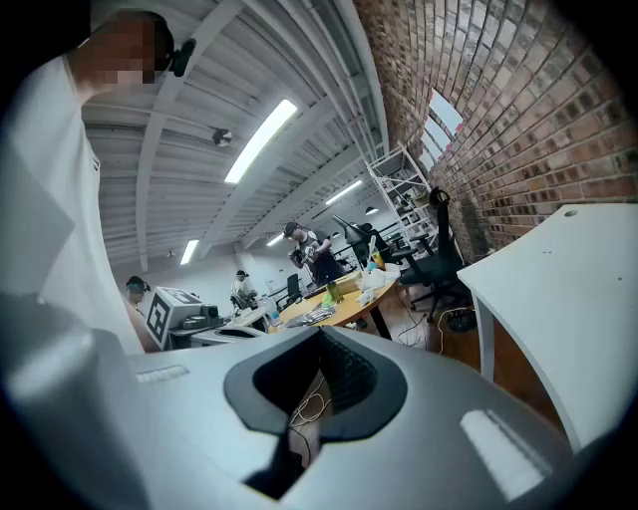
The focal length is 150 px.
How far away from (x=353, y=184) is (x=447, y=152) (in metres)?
3.320

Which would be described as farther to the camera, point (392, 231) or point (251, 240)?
point (251, 240)

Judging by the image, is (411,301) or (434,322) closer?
(434,322)

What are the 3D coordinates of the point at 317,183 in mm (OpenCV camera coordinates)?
(-78, -1749, 3558)

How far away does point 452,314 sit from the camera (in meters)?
0.993

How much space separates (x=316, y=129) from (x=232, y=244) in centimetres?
476.9

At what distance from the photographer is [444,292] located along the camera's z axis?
1270 mm

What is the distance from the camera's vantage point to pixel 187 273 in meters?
3.547

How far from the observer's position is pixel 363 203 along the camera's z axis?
4439mm

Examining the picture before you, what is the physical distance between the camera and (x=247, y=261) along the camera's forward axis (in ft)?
16.277

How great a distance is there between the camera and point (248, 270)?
190.17 inches

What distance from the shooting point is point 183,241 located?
316.4 centimetres

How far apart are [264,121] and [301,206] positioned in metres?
3.410

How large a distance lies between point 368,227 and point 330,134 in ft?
6.488

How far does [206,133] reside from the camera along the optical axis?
1.317 meters

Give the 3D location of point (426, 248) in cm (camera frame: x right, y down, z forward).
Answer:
(124.8, -6.2, 157.2)

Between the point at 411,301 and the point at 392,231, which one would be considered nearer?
the point at 411,301

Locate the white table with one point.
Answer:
[568, 289]
